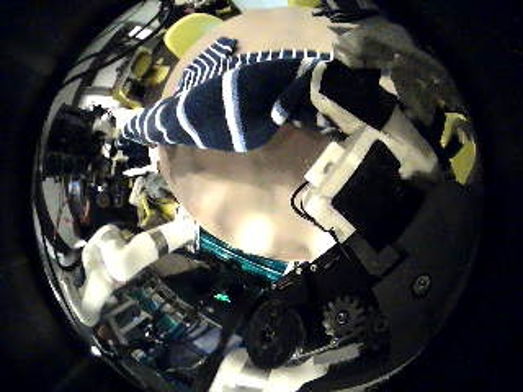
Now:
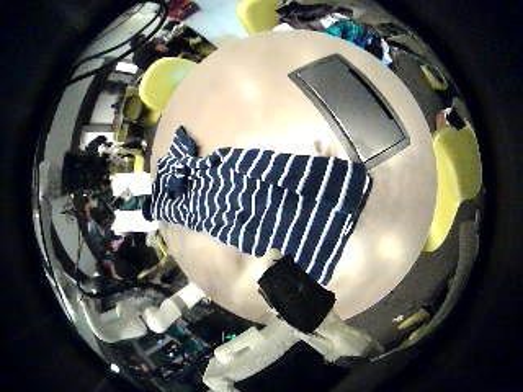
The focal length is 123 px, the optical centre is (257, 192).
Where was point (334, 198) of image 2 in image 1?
moved
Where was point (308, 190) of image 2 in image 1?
moved
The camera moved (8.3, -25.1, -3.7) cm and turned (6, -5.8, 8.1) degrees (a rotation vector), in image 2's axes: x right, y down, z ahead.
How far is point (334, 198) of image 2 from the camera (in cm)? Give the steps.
Match in image 1: it moved, so can't triangulate
Depth ≈ 13.9 cm
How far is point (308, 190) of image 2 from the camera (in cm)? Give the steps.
Match in image 1: it moved, so can't triangulate
Depth ≈ 15.5 cm
